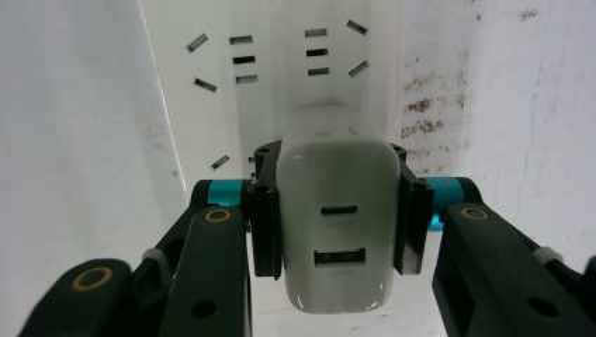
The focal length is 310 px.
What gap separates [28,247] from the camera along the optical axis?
15.0cm

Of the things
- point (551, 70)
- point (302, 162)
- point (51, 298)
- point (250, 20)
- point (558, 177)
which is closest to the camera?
point (51, 298)

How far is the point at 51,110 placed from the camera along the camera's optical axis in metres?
0.129

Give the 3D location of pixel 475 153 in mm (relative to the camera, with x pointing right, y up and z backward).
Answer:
(92, 8, -156)

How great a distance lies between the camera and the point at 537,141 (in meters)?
0.157

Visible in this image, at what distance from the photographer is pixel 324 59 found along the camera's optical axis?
0.106m

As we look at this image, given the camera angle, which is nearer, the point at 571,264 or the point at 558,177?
the point at 558,177

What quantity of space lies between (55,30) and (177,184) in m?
0.078

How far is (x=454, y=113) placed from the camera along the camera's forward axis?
0.484 ft

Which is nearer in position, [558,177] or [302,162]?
[302,162]

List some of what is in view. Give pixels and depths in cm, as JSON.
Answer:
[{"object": "white USB charger", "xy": [335, 225], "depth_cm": 8.3}, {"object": "white power strip", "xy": [281, 63], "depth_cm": 10.5}]

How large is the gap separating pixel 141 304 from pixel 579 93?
0.204 metres

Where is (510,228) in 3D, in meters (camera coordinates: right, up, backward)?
(0.049, -0.013, -0.069)

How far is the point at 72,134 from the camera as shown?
133mm

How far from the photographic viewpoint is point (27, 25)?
118 millimetres

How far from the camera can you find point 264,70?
0.106m

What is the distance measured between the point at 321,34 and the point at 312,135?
4.4 cm

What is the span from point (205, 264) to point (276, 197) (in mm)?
28
